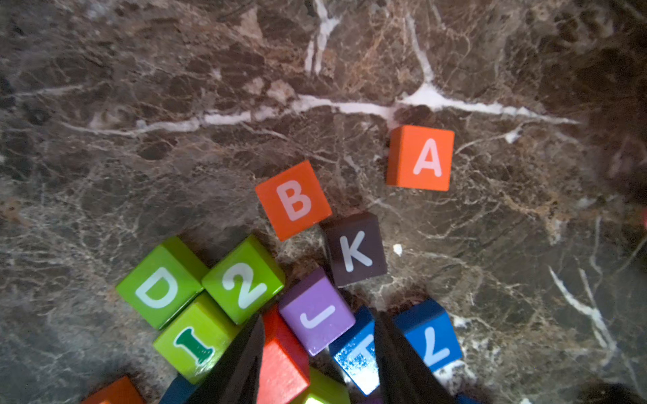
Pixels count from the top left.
Prompt: Width of the orange cube near (421, 153) greater than 0.02 meters? Return a boolean.
Response: true

Prompt: Distance of the orange cube near (421, 153) from the lens?
Response: 0.118 meters

Prompt: depth of the blue block near (423, 323)
Response: 0.124 meters

